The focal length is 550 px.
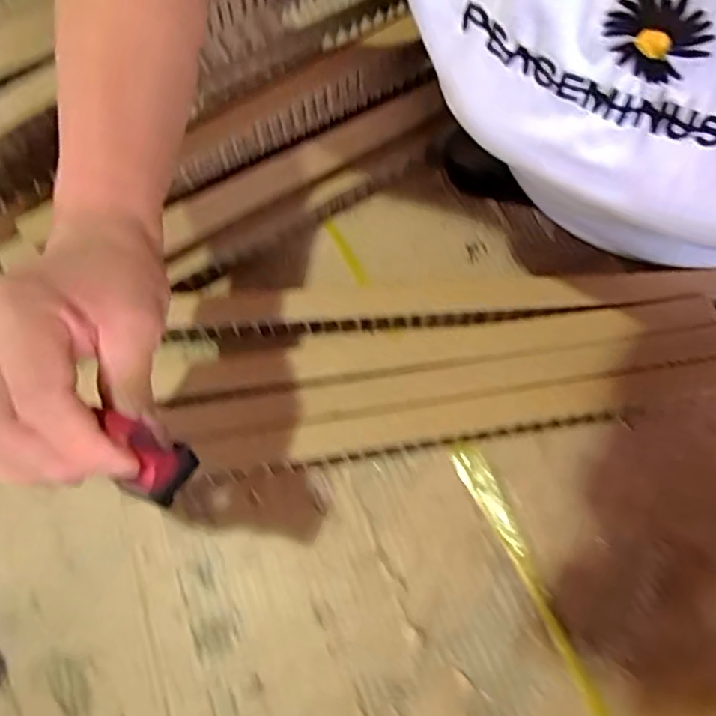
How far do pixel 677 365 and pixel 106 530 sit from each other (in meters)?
0.415

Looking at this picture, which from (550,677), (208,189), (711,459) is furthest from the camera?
(208,189)

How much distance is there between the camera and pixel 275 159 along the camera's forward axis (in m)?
0.457

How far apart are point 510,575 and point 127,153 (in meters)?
0.337

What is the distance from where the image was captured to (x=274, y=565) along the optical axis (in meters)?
0.369

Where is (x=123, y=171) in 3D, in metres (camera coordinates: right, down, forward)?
(-0.120, -0.097, 0.301)

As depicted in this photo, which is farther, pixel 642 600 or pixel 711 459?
pixel 711 459

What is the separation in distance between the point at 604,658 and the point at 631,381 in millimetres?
183

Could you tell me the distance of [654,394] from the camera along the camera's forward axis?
1.217ft

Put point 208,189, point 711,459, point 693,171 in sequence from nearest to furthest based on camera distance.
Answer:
point 693,171
point 711,459
point 208,189

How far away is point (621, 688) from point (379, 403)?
0.765 ft

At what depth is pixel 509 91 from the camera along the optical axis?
0.865ft

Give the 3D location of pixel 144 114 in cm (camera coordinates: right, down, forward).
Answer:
(-11.4, -13.3, 31.6)

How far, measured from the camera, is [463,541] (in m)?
0.361

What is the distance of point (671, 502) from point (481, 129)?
0.276m

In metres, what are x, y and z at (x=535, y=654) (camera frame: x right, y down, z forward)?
(0.112, 0.184, 0.327)

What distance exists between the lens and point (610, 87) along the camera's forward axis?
0.228 metres

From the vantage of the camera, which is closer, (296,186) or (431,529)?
(431,529)

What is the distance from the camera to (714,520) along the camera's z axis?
34.9 centimetres

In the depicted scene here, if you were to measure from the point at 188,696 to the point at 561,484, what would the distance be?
0.275m

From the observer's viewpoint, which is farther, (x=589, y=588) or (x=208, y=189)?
(x=208, y=189)

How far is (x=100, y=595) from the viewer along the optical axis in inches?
14.63

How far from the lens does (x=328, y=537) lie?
1.223 ft
